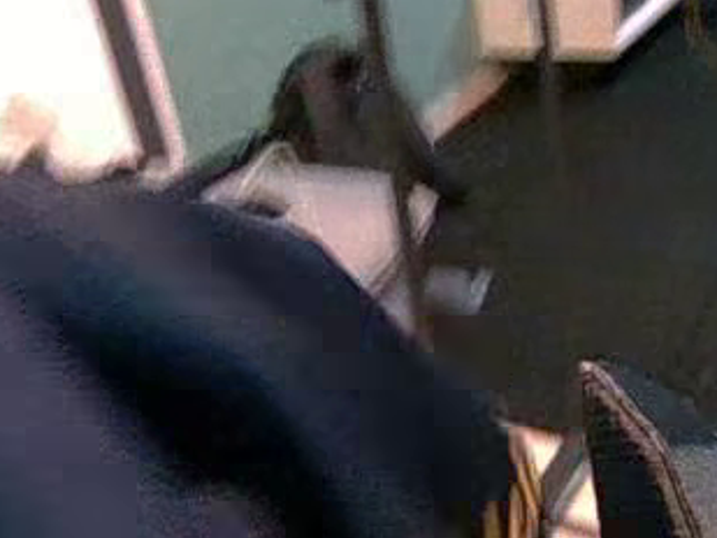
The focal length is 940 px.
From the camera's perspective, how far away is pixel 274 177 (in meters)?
1.226

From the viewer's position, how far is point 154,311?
81mm

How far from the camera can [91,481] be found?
0.224ft

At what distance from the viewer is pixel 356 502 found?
0.250 feet

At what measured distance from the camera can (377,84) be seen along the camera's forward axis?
665mm

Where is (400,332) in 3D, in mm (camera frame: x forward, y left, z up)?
(103, -5, -7)

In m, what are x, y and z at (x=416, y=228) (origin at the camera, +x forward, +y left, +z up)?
(0.708, -0.043, 0.030)

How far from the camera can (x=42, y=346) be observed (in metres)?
0.077

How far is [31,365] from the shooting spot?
74 mm

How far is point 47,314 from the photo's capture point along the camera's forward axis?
0.080m

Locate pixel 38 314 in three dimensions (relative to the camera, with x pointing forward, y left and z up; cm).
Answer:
(7.9, 2.7, -0.4)

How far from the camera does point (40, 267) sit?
3.19 inches
